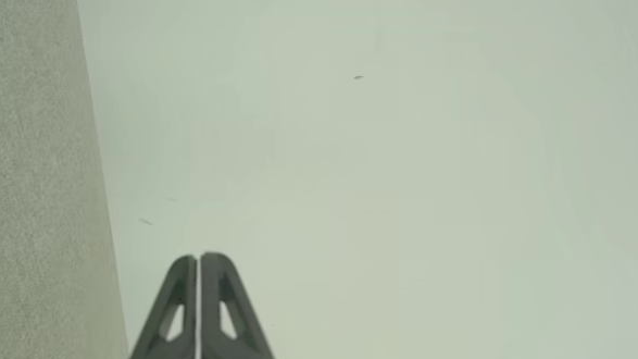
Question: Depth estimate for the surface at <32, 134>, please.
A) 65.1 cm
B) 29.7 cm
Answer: B

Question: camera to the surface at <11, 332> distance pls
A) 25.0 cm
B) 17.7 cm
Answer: A

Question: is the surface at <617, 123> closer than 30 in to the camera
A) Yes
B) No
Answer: A

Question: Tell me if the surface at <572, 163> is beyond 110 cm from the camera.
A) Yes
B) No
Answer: B

